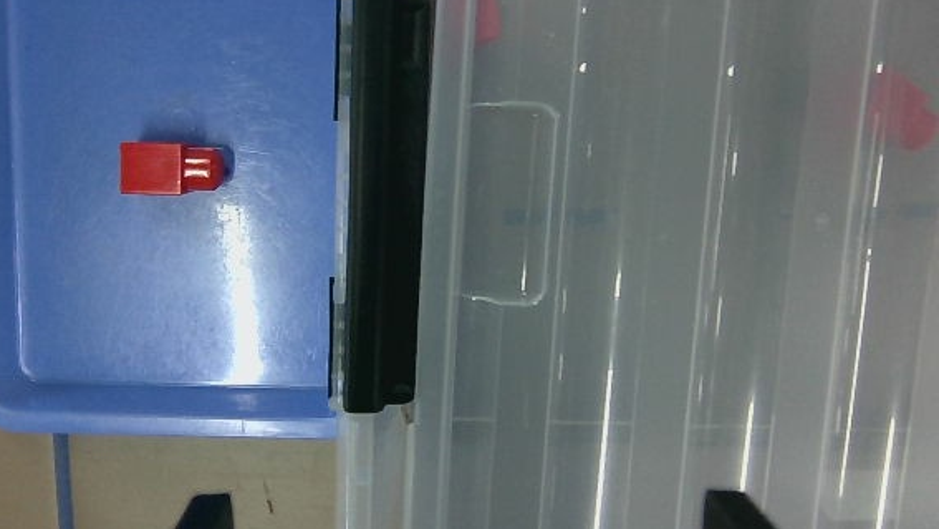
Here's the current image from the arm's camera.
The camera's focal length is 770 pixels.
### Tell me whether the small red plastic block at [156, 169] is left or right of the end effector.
Left, I think.

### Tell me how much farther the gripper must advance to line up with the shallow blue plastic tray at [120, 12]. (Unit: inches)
Roughly 13.0 in.

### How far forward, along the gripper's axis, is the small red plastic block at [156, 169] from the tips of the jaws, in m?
0.299 m more.

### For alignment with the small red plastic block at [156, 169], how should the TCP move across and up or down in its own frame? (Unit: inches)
The alignment correction needed for the small red plastic block at [156, 169] in gripper coordinates is 6.5 in left and 2.3 in up.

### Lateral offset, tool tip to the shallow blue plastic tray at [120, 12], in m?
0.194 m left to line up with the shallow blue plastic tray at [120, 12].

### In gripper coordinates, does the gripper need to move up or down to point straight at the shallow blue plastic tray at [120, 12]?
In the gripper's frame, the vertical direction toward the shallow blue plastic tray at [120, 12] is up.

